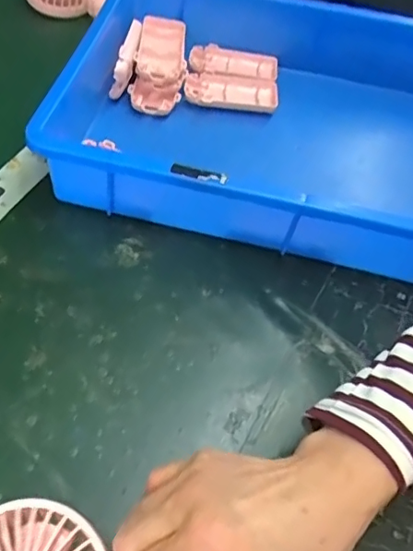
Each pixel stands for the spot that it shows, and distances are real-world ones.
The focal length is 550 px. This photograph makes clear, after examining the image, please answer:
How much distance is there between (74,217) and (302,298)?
0.205 meters

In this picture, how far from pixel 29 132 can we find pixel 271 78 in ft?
0.977

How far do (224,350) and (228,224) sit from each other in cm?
10.3

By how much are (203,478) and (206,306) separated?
184mm

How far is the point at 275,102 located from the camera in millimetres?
565

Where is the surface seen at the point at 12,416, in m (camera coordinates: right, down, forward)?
(-0.131, 0.095, 0.362)

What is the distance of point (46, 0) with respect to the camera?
0.646 m

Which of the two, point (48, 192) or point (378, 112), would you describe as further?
point (378, 112)

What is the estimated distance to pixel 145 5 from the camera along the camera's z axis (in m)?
0.568

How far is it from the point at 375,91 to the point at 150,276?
1.247 ft

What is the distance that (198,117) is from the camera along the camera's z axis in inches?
22.33

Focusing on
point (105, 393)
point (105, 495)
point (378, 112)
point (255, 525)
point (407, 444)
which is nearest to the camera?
point (255, 525)

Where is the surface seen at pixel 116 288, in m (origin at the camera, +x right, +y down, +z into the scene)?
(-0.073, 0.010, 0.435)

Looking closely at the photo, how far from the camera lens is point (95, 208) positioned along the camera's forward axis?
18.30 inches

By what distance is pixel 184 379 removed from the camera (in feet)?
1.311

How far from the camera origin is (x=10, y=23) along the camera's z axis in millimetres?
656

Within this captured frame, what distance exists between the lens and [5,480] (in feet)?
1.112

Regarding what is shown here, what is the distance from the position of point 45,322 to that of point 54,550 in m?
0.170

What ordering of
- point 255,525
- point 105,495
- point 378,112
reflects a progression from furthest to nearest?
point 378,112, point 105,495, point 255,525

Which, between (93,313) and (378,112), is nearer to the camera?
(93,313)

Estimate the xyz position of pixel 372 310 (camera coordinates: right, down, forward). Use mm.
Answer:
(134, 28, 461)

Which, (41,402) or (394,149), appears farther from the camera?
(394,149)

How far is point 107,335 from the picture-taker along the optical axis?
0.407 metres
